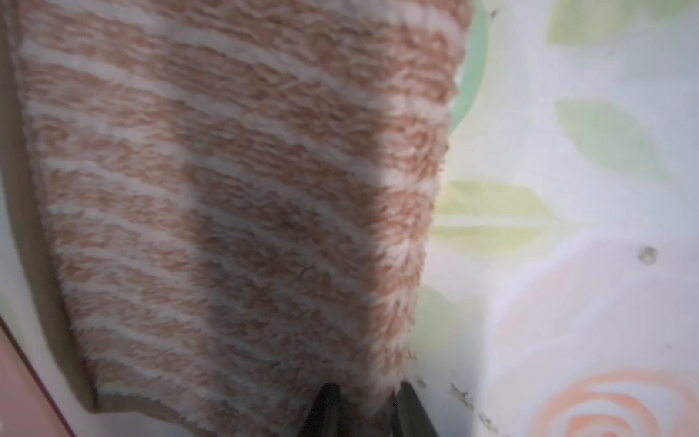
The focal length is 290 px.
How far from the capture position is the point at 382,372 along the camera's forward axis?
0.255 feet

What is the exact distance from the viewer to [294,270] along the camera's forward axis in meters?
0.080

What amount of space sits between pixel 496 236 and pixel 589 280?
2.4cm

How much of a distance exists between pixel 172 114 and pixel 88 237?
5.3 centimetres

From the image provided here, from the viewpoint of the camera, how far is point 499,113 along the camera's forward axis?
6.2cm

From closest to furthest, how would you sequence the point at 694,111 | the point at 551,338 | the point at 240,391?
1. the point at 694,111
2. the point at 551,338
3. the point at 240,391

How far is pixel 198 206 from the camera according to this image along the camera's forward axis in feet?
0.273

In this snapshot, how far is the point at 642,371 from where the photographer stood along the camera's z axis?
0.225 feet

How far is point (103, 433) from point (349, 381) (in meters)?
0.161

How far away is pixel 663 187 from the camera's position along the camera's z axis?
0.184 feet

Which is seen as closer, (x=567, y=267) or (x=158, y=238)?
(x=567, y=267)

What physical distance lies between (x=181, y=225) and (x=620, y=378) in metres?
0.124

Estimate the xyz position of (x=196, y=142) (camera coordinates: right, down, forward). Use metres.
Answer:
(-0.039, -0.018, 0.078)

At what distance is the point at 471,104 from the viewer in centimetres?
6.3

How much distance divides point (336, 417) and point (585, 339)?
2.67 inches

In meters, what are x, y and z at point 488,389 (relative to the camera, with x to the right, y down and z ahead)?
(0.041, 0.047, 0.083)

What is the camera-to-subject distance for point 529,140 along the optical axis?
0.201ft

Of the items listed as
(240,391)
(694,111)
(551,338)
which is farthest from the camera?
(240,391)

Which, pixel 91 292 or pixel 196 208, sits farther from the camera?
pixel 91 292

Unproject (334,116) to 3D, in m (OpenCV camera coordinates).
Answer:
(-0.003, -0.021, 0.065)

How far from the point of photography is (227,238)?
8.4 centimetres

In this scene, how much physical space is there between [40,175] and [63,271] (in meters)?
0.031
